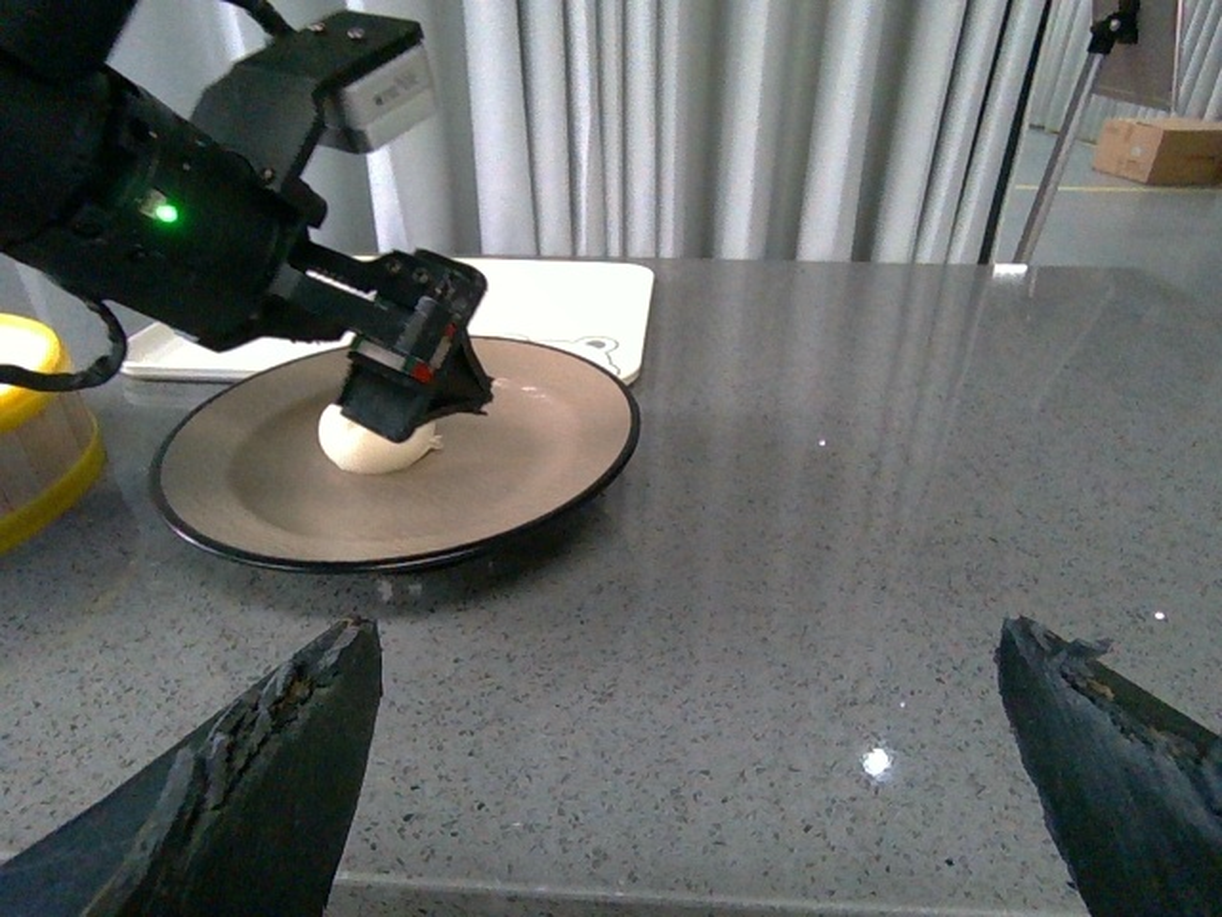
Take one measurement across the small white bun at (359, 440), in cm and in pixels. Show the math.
Actual size ≈ 5.2 cm
Opposite edges: (319, 433), (425, 454)
Apparent size = sqrt((425 - 319)^2 + (454 - 433)^2) = 108 px
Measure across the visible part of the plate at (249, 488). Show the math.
Actual size ≈ 21.1 cm
Opposite edges: (154, 480), (637, 436)
Apparent size = sqrt((637 - 154)^2 + (480 - 436)^2) = 485 px
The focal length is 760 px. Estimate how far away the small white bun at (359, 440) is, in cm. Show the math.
Depth = focal length * actual size / apparent size = 760 * 5.2 / 108 = 36.6 cm
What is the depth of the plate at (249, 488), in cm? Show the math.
Depth = focal length * actual size / apparent size = 760 * 21.1 / 485 = 33.1 cm
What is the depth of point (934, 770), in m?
0.25
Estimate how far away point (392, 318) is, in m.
0.28
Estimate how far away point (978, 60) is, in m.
0.67
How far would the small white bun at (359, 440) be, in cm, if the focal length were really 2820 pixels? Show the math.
Depth = focal length * actual size / apparent size = 2820 * 5.2 / 108 = 135.8 cm
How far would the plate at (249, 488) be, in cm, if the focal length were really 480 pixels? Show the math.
Depth = focal length * actual size / apparent size = 480 * 21.1 / 485 = 20.9 cm
